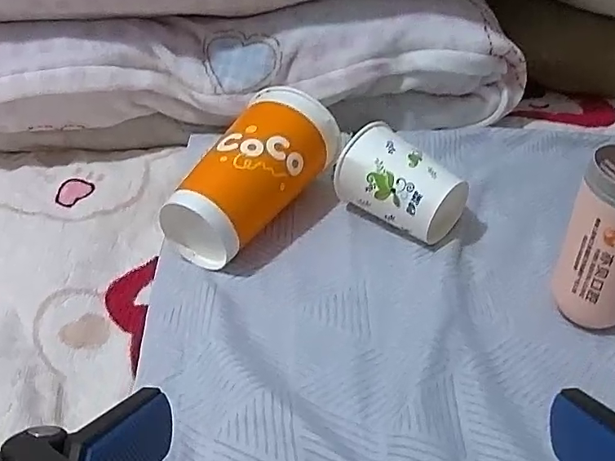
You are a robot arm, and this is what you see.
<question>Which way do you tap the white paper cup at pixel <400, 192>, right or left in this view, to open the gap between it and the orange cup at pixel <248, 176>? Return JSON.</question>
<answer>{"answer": "right"}</answer>
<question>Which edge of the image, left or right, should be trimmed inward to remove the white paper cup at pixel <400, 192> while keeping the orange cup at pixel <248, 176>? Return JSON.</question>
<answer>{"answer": "right"}</answer>
